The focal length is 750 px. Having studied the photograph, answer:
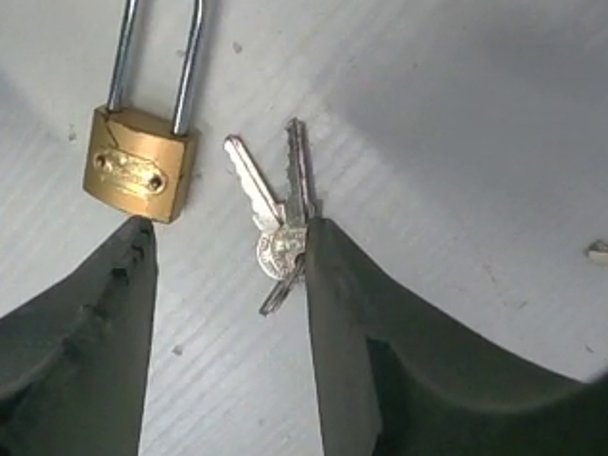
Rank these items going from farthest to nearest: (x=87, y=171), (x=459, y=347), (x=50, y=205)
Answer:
(x=50, y=205) → (x=87, y=171) → (x=459, y=347)

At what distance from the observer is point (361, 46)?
18.5 cm

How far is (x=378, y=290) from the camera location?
4.14 inches

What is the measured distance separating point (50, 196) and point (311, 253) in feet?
0.41

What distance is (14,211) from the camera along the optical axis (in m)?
0.24

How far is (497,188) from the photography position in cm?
18.7

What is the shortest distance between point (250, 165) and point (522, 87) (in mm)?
74

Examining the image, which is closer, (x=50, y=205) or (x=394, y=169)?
(x=394, y=169)

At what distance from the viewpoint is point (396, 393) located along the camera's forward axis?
0.07m

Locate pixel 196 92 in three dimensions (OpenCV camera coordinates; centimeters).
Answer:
(-3.0, -3.8, 20.4)

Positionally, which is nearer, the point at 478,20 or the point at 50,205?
the point at 478,20

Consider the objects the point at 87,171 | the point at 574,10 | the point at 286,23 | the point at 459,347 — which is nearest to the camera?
the point at 459,347

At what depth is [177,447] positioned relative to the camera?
25.3 cm

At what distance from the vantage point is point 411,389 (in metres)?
0.07

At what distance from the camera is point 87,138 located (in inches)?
8.71

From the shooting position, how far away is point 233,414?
0.787 ft

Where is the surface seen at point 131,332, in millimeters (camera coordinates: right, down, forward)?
(-26, 15, 111)

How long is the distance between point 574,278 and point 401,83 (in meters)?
0.06

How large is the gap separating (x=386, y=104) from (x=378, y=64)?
0.01 metres

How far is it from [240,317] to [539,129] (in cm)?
10.1

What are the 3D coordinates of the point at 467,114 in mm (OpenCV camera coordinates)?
(39, -28, 183)

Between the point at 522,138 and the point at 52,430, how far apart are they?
14.2cm
